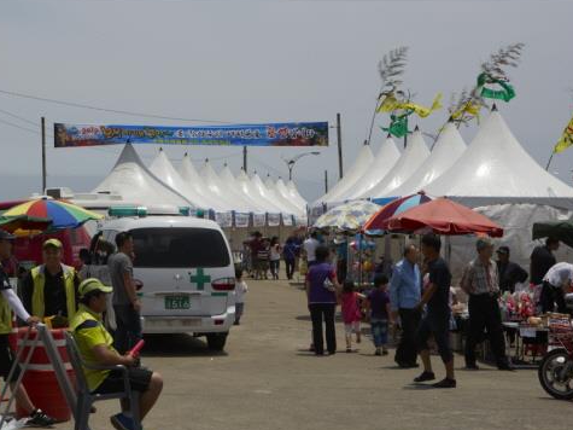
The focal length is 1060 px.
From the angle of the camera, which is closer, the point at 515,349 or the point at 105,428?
the point at 105,428

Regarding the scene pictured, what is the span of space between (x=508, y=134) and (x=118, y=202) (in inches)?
395

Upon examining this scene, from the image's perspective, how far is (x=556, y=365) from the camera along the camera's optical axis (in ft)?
38.1

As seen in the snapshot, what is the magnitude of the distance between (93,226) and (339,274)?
6640mm

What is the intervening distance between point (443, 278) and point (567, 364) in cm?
194

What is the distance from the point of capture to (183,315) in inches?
614

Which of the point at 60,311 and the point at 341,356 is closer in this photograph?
the point at 60,311

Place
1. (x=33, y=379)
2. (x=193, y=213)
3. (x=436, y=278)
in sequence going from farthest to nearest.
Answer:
(x=193, y=213) > (x=436, y=278) > (x=33, y=379)

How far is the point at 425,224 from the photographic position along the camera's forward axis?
17725 mm

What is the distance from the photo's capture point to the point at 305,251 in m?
31.9

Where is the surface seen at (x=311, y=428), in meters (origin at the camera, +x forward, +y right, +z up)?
(9.56, 0.23, -1.92)

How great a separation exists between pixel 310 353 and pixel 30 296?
6562 millimetres

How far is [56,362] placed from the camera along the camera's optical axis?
8.75 meters

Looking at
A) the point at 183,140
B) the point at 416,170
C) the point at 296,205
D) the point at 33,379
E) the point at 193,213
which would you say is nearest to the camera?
the point at 33,379

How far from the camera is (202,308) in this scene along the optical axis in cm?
1566

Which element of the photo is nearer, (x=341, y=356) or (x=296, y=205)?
(x=341, y=356)

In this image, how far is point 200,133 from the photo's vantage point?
52.9 meters

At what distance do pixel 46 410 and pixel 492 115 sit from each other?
19.2 metres

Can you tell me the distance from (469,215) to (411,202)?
259 centimetres

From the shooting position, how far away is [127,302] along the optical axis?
44.5 feet

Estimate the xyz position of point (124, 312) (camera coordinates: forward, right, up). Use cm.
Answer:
(1361, -208, -125)

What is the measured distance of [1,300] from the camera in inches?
367

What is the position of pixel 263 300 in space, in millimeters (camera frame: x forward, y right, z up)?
(28320, -614, -2275)
